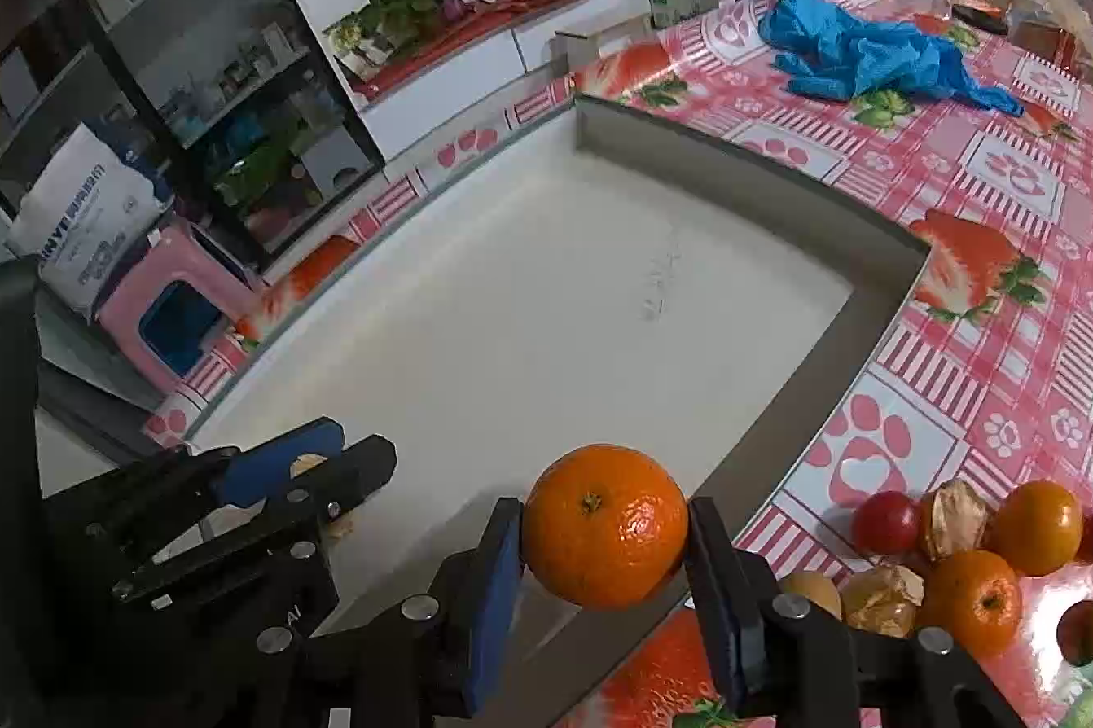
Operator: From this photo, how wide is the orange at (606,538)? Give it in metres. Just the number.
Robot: 0.036
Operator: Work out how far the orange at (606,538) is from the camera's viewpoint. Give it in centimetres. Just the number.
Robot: 9.7
